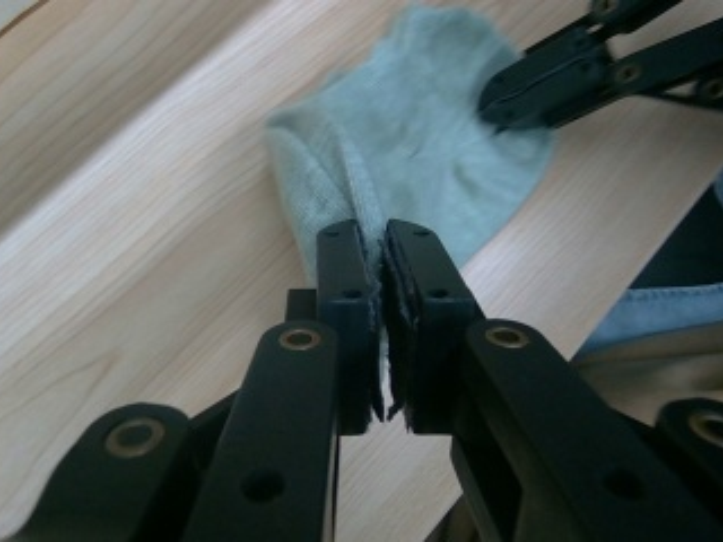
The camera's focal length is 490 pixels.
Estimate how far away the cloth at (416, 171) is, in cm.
17.2
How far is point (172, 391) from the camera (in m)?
0.158
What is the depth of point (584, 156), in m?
0.199
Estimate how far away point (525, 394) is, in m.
0.061
